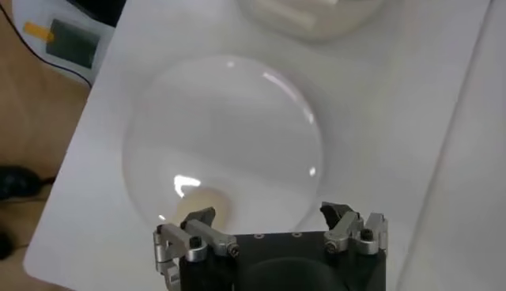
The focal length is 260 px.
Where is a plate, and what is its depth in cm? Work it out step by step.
Pixel: (222, 146)
Edge pixels: (126, 138), (321, 149)
Size in the image = sqrt((321 - 126)^2 + (149 - 138)^2) = 195 px
True size: about 31.4 cm
Depth = focal length * true size / size in the image = 260 * 31.4 / 195 = 41.9 cm
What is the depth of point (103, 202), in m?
0.403
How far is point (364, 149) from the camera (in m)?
0.451
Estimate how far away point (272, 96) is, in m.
0.424
